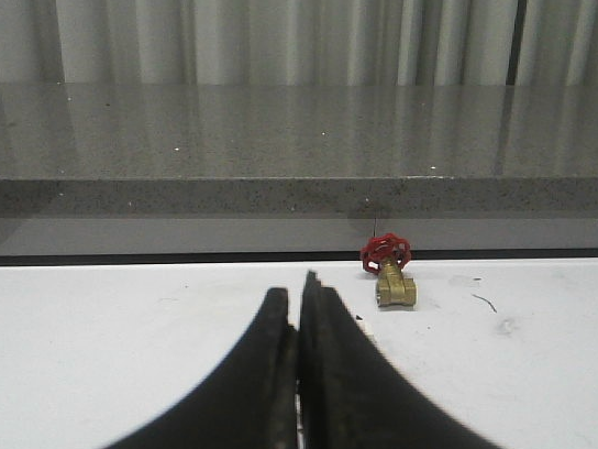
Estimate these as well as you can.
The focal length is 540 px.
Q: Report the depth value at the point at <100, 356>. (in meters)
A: 0.44 m.
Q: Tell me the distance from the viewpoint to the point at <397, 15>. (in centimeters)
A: 102 cm.
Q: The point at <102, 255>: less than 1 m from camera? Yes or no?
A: Yes.
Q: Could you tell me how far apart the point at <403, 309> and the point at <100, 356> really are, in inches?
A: 10 in.
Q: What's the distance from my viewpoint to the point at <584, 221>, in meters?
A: 0.59 m.
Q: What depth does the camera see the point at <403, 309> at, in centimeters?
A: 50 cm.
